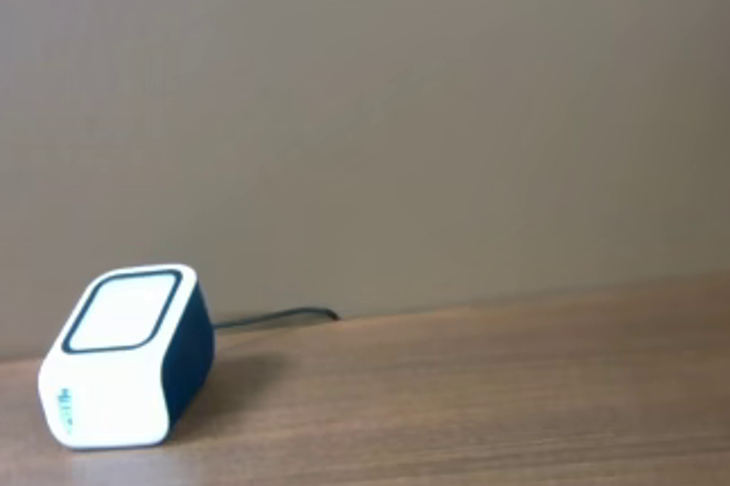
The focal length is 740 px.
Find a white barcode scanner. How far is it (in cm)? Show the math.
Position in the image: (132, 356)
Edge pixels: (44, 361), (213, 352)
Size in pixels = √((213 − 44)² + (361 − 352)²) = 169 px
Physical size ≈ 11.3 cm
Depth = focal length × physical size ÷ size in pixels = 740 × 11.3 ÷ 169 = 49.5 cm
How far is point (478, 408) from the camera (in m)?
0.48
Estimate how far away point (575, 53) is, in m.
0.55
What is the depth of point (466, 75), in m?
0.56
